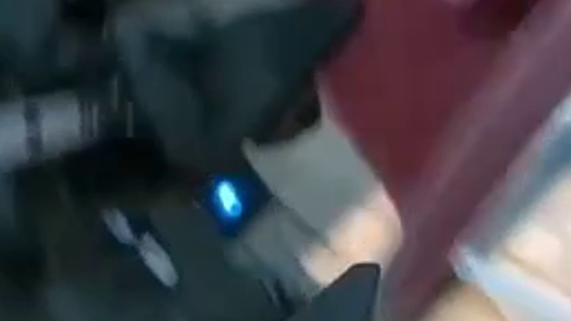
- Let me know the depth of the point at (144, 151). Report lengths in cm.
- 27.7 cm
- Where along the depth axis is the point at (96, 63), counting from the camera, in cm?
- 26.4 cm
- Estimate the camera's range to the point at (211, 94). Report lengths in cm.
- 26.7 cm
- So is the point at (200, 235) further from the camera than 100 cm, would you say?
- No
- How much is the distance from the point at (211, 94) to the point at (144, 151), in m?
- 0.033 m
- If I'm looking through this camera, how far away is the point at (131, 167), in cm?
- 27.9 cm
